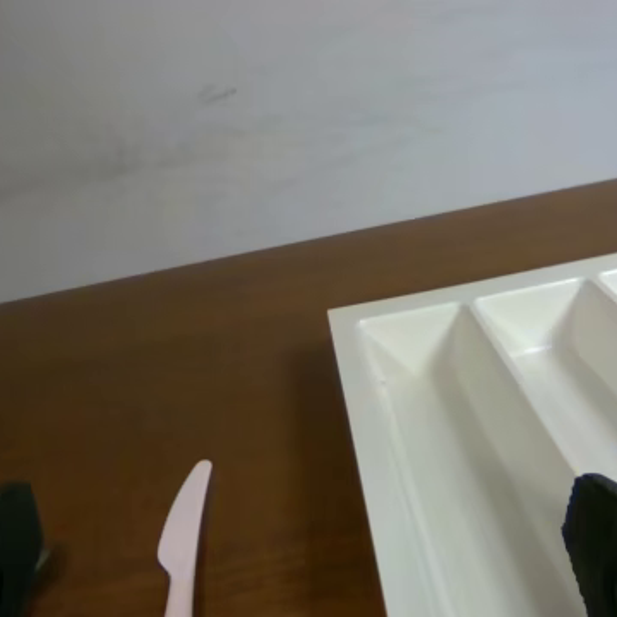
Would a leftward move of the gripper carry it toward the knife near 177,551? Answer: Yes
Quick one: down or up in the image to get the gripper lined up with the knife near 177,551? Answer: Down
